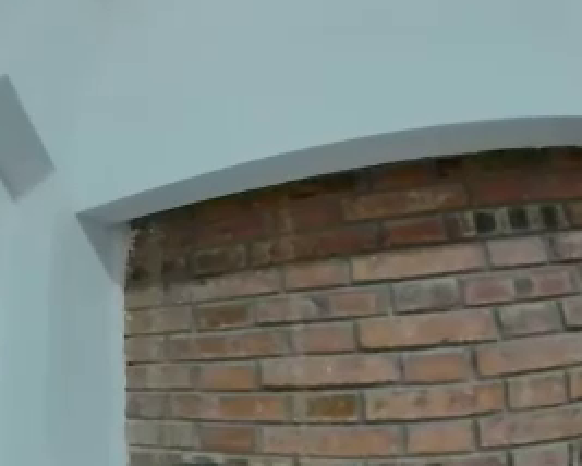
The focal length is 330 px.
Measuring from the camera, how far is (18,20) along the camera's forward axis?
0.583 metres

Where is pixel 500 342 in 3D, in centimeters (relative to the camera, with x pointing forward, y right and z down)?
(51.9, 35.9, 16.6)

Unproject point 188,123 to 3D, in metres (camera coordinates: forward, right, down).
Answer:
(0.585, -0.179, -0.208)

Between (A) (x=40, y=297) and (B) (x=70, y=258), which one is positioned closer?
(A) (x=40, y=297)

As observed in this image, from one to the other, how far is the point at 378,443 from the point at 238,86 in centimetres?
66.2

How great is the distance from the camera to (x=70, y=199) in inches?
22.55

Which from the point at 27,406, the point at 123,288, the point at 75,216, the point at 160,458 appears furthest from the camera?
the point at 123,288

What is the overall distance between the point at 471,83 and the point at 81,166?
0.733 meters

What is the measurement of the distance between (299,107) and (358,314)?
35.9 cm

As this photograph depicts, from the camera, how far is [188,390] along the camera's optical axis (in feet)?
1.824

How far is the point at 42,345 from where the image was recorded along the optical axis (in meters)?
0.422

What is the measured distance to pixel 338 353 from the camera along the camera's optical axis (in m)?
0.554

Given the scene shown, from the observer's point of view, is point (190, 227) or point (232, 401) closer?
point (232, 401)

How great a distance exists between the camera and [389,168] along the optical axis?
2.176ft

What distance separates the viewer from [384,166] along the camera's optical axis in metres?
0.666

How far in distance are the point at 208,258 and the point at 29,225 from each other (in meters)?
0.376

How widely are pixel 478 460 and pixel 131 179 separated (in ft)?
2.545

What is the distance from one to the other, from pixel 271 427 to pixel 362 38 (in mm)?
707

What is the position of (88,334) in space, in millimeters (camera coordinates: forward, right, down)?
(529, -385, 189)

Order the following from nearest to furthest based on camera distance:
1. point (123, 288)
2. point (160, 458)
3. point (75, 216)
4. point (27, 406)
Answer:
point (27, 406)
point (160, 458)
point (75, 216)
point (123, 288)

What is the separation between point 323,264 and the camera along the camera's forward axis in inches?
24.24

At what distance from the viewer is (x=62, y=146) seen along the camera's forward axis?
0.575 meters

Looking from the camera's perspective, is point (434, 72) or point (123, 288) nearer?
point (434, 72)
